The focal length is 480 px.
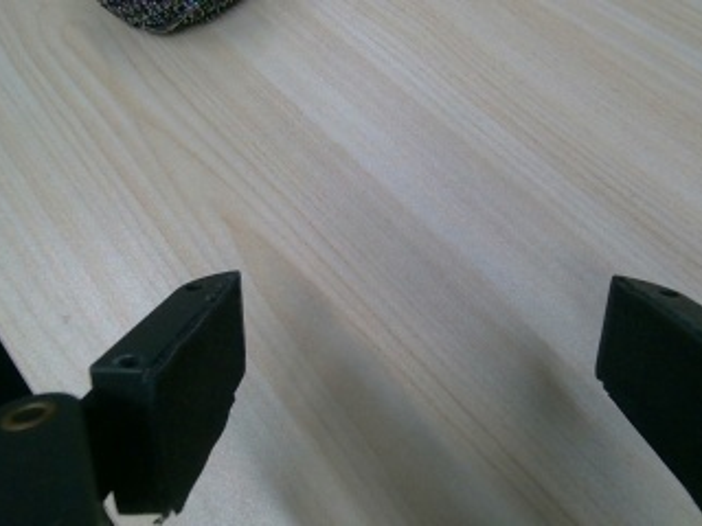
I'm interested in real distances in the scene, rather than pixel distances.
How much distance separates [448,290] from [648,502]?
6.7 cm

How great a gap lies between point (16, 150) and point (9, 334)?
0.061 meters

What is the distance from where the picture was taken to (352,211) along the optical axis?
0.448 ft

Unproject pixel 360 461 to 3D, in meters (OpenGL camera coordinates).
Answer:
(0.003, -0.048, -0.115)

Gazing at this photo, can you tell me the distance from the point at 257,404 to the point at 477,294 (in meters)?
0.063

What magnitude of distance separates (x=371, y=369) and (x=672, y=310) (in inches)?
2.75

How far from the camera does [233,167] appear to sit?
14.5cm

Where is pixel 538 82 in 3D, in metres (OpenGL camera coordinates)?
(0.058, 0.055, -0.143)

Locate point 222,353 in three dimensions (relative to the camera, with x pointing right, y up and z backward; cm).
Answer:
(-2.2, -1.6, -8.3)

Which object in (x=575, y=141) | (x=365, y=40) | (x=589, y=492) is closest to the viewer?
(x=589, y=492)

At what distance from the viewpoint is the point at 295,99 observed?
0.151m

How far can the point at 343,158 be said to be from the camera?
0.467 ft

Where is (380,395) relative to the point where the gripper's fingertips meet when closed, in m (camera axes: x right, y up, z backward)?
(-0.007, -0.027, -0.008)

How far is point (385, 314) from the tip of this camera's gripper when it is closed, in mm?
17

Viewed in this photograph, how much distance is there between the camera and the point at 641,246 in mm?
123

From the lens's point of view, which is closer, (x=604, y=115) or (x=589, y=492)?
(x=589, y=492)

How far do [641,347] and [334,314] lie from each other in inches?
2.87

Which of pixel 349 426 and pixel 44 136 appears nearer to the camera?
pixel 349 426

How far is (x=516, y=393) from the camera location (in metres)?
0.116

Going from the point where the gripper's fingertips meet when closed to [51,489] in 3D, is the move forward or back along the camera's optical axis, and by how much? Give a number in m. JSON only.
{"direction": "back", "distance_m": 0.062}

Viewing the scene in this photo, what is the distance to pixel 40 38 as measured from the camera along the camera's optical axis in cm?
17.1

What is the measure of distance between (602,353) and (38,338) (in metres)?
0.141

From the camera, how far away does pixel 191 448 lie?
0.073 metres

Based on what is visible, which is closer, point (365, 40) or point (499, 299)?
point (499, 299)

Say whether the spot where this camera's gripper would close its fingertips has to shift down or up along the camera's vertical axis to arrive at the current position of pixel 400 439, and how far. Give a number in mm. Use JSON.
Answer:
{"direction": "down", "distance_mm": 37}

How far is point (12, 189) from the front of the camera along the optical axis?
152 mm

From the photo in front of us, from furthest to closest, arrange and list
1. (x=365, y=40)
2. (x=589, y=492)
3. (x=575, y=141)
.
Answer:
(x=365, y=40)
(x=575, y=141)
(x=589, y=492)
